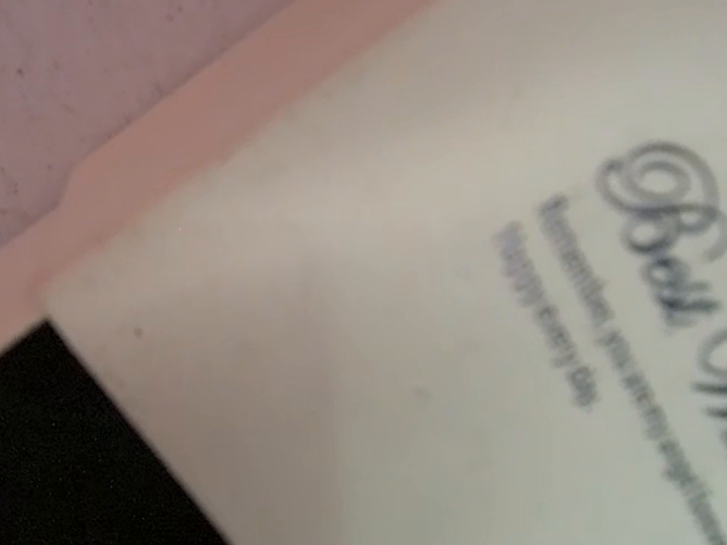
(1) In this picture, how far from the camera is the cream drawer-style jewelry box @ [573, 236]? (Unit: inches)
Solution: 2.9
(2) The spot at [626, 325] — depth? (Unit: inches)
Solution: 3.0
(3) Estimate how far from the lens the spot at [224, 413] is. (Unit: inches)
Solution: 2.6
